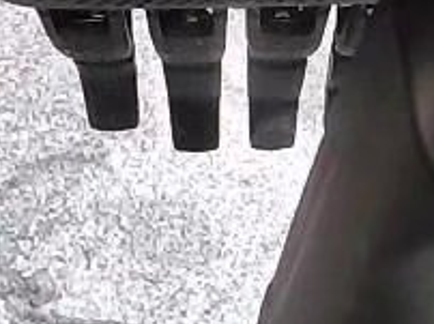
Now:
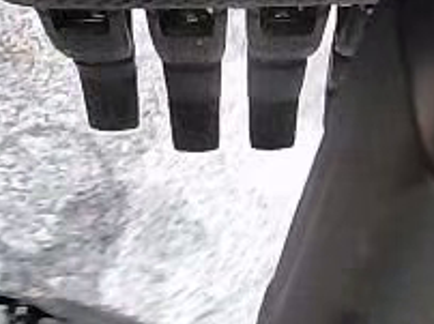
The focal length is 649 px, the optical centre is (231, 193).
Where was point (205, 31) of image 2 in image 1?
on the gripper
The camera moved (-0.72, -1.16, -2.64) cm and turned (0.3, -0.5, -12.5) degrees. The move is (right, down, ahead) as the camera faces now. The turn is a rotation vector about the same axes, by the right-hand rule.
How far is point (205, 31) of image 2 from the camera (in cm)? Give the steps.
In image 1: it moves with the camera, so can't triangulate
Estimated depth: about 13.8 cm
